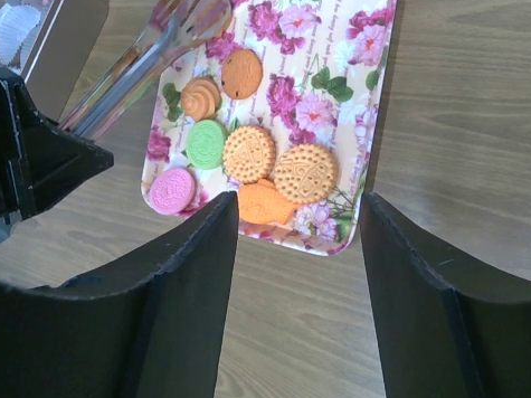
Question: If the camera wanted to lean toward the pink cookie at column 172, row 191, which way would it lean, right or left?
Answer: left

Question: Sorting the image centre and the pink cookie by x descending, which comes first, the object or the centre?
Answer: the centre

